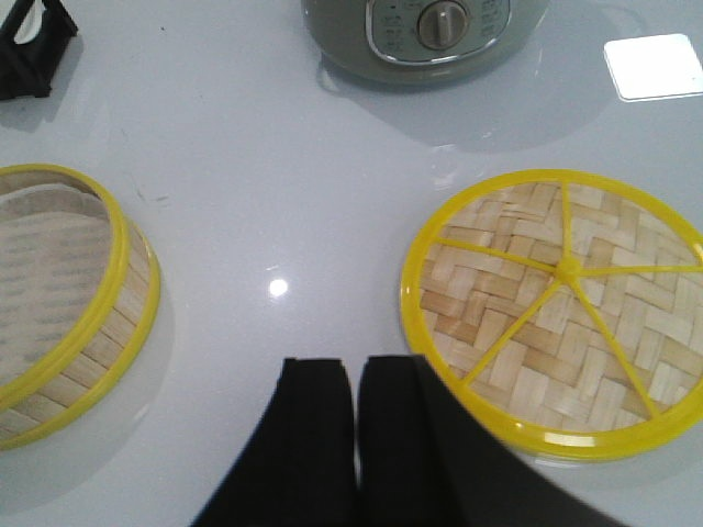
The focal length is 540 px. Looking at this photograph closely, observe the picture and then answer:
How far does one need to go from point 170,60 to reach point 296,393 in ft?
1.955

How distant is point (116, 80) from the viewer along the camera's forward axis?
60.5 cm

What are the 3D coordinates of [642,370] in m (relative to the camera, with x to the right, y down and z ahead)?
(0.181, 0.074, 0.337)

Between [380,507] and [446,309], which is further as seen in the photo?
[446,309]

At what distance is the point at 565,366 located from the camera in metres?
0.341

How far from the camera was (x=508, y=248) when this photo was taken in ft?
1.266

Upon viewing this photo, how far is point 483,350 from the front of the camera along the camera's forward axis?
0.358 metres

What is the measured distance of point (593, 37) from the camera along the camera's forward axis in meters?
0.538

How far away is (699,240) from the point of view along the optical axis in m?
0.385

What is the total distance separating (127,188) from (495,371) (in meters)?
0.372

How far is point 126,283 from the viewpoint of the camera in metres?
0.396

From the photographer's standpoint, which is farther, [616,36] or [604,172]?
[616,36]

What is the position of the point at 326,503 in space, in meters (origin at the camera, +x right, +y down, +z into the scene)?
(-0.003, 0.033, 0.072)

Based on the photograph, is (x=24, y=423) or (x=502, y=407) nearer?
(x=502, y=407)

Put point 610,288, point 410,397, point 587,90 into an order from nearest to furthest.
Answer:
point 410,397, point 610,288, point 587,90

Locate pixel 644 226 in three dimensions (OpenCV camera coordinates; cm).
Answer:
(21.2, -1.7, 39.1)

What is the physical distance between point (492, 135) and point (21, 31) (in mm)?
507

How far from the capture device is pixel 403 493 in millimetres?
77

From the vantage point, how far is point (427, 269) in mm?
401

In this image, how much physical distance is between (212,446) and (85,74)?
46.2 centimetres

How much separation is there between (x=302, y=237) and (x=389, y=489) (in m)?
0.385

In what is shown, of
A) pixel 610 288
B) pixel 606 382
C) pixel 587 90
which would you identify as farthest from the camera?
pixel 587 90

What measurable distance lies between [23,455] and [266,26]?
0.483 m
